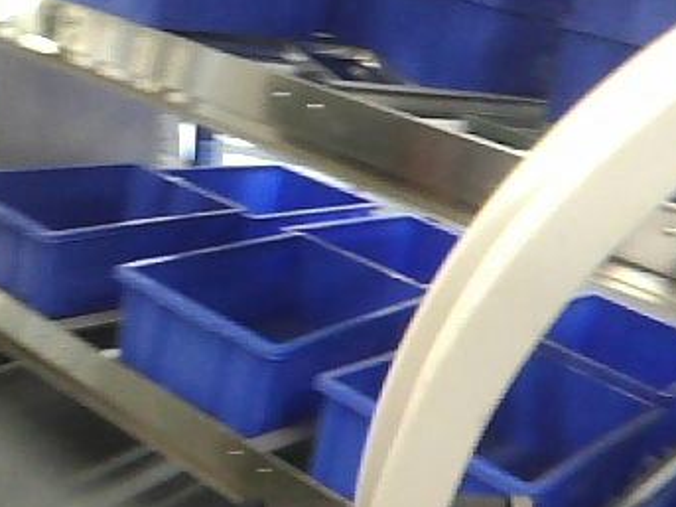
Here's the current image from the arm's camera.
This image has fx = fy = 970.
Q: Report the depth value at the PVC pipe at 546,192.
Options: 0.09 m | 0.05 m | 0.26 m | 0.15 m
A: 0.09 m
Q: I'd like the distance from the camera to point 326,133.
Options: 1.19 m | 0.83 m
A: 1.19 m
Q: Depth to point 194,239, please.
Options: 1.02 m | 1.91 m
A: 1.91 m
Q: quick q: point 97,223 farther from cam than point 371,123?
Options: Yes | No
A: Yes
